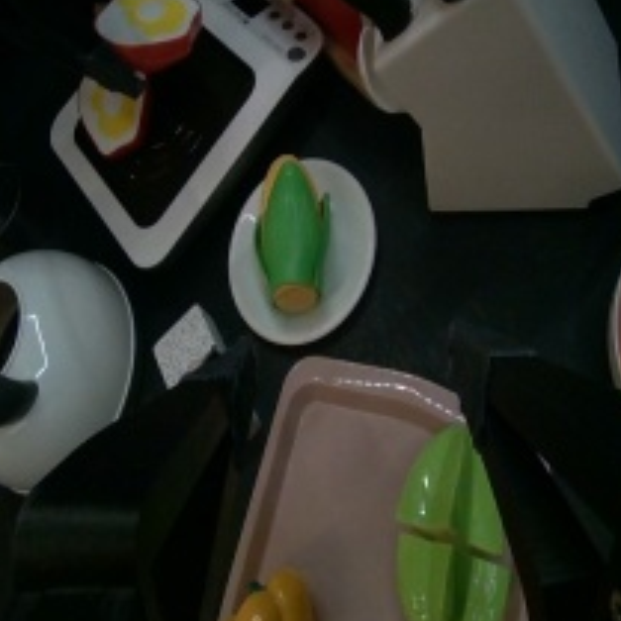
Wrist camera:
Estimate depth: the pink tray near <322, 453>. Give it in metres. About 0.288 meters.
is the camera less than 0.16 meters away from the stove near <218, 66>
(yes/no) No.
From where this photo was taken, how far away is the green pepper near <453, 536>, in metres? About 0.219 meters.
Tell me if the knife block near <500, 51> is nearer to the camera than 0.1 meters. (yes/no) No.
the depth at pixel <28, 167>, in metres? About 0.449 meters.
